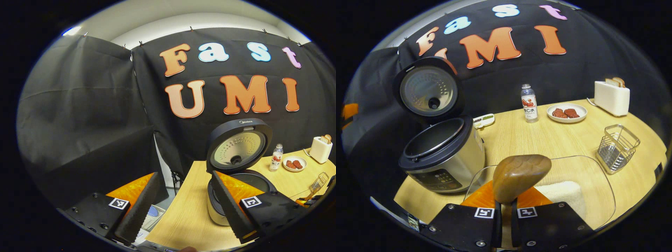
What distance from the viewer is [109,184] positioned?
528mm

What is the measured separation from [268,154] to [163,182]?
117.2 cm

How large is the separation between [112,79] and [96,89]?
0.20 m

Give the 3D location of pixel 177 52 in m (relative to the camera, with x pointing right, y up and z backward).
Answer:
(0.050, 0.723, -0.764)

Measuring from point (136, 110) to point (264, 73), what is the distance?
107.6 centimetres

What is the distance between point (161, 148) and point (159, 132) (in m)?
0.19

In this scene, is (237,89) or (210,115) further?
(210,115)

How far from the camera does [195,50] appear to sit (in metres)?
0.69

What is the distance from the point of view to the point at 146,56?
90.0 centimetres

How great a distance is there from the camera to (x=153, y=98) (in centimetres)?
99.0

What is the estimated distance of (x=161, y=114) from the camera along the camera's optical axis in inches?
40.14

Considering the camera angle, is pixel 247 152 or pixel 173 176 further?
pixel 173 176

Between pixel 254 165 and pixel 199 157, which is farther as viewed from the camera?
pixel 199 157

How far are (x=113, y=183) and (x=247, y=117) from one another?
40.76 inches

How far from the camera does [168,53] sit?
0.79 meters

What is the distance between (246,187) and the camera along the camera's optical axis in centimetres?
7.9

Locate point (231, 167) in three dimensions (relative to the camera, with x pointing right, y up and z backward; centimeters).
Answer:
(22.6, -17.5, -33.3)

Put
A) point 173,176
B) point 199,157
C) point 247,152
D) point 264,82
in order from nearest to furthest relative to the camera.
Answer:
1. point 247,152
2. point 264,82
3. point 199,157
4. point 173,176

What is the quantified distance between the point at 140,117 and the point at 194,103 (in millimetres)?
471

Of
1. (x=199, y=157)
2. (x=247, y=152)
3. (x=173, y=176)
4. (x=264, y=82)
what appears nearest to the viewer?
(x=247, y=152)

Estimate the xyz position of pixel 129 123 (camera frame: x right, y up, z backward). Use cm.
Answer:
(-29.5, 2.2, -80.7)

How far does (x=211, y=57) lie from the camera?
647 mm

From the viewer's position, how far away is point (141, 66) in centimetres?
94.9
